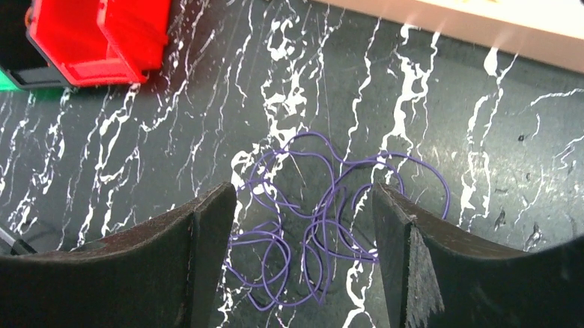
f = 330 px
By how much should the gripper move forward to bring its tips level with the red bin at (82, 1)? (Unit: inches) Approx. 11.7 inches
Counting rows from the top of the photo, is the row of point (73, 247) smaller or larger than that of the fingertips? Larger
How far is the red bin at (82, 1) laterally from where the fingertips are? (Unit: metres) 0.265 metres left
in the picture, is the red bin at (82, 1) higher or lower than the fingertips Higher
